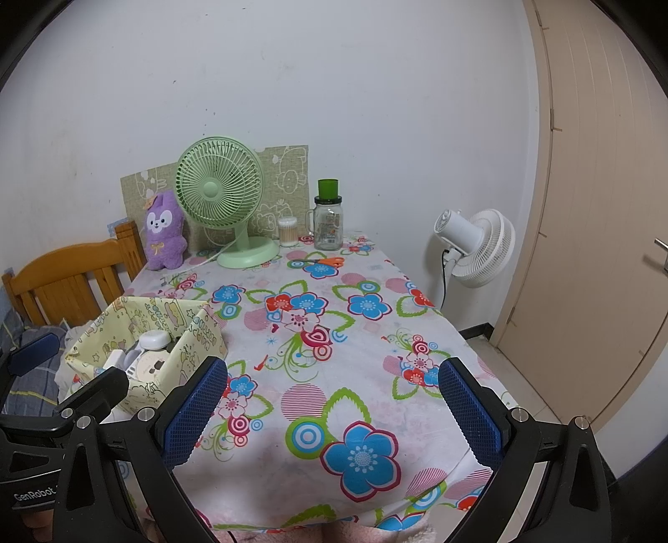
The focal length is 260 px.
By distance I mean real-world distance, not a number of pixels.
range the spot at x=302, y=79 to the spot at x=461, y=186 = 67.2 centimeters.
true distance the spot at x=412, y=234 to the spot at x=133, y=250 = 95.0 centimeters.
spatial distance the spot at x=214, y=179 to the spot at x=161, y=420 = 50.6 centimeters.
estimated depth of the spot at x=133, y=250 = 61.6 centimeters.
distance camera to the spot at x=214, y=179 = 45.5 centimeters.
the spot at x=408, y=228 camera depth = 87.5 centimeters.
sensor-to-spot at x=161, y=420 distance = 6.2 centimeters.
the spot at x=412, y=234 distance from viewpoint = 89.2 centimeters.
